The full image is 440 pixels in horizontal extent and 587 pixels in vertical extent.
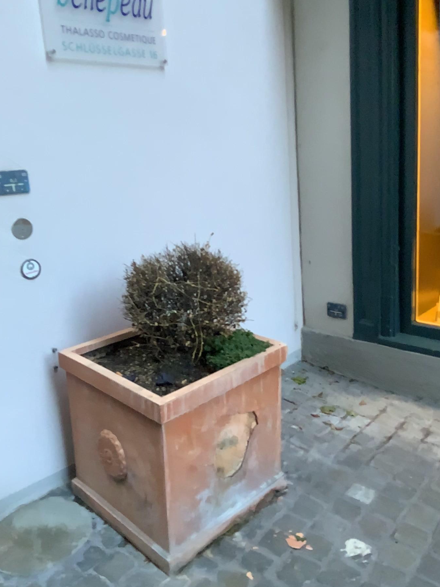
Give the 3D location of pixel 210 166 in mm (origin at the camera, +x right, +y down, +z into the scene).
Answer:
(-44, -562, 2289)

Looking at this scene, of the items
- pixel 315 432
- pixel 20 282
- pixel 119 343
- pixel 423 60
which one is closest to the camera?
pixel 20 282

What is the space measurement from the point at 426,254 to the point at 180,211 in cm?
121

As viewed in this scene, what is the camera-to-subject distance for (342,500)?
180 centimetres

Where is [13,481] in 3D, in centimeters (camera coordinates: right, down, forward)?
(-72, 65, 181)

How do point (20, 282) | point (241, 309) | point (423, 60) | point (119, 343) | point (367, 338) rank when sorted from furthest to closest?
point (423, 60) → point (367, 338) → point (241, 309) → point (119, 343) → point (20, 282)

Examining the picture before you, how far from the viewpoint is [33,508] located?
1.83 metres

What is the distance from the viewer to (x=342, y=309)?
8.90 feet

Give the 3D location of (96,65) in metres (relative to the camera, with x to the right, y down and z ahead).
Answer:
(-0.44, -0.82, 1.84)

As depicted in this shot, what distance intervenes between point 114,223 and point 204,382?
79 cm

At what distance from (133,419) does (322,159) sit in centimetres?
168

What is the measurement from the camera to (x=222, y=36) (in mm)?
2242

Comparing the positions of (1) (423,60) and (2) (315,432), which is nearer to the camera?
(2) (315,432)

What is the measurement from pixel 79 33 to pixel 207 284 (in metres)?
0.99

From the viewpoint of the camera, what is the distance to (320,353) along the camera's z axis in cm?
286

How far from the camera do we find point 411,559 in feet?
5.08

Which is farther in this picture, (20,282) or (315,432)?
(315,432)

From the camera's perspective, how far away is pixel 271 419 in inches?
70.5

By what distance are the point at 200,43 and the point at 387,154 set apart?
3.16 ft

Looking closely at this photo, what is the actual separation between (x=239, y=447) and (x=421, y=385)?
118 cm

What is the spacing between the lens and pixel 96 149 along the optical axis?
1.88 metres

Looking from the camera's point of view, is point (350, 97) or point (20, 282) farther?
point (350, 97)

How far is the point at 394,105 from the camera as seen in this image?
7.51 feet
